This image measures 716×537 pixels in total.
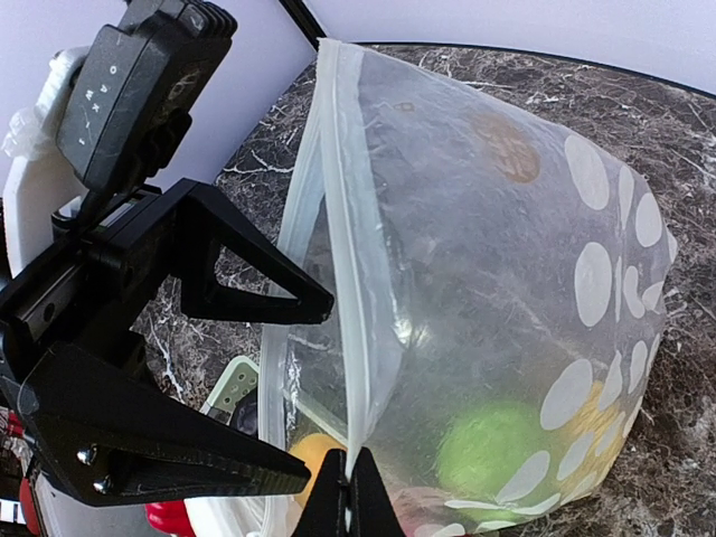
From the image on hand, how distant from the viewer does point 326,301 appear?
167mm

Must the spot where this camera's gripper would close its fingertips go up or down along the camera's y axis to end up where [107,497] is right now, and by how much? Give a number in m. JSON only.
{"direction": "down", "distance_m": 0.019}

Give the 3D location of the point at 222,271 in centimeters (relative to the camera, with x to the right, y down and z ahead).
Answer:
(-18.8, 0.2, 55.4)

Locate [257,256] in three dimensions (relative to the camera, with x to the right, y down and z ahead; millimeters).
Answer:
(-37, -5, 157)

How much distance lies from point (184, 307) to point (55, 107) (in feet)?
0.408

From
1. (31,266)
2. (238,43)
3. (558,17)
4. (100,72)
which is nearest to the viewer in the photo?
(100,72)

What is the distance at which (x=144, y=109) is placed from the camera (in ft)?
0.233

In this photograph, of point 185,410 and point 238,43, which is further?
point 238,43

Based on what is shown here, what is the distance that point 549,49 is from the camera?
1.458 ft

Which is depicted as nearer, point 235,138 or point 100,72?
point 100,72

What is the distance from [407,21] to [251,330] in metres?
0.573

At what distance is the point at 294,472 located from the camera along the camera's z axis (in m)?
0.096

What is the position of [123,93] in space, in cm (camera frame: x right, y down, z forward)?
(-4.8, -3.8, 6.7)

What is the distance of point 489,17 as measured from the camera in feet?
1.538

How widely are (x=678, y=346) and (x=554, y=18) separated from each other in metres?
0.443

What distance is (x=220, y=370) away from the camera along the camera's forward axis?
470 millimetres

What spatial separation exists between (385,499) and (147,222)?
0.117 meters

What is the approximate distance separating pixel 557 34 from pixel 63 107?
583mm

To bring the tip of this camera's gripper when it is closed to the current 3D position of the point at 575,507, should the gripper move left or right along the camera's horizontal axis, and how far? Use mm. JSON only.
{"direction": "right", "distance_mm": 182}

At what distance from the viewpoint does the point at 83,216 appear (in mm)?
104

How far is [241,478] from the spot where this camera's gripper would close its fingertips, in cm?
3.1

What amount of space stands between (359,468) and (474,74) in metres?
0.552

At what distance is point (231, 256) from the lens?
56.0cm

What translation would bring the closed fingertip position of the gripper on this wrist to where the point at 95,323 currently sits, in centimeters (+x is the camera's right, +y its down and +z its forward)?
(-8.6, -3.3, 1.7)

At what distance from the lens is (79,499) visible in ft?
0.272

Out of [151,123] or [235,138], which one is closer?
[151,123]

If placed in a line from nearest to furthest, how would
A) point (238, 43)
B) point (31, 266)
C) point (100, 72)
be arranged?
point (100, 72) < point (31, 266) < point (238, 43)
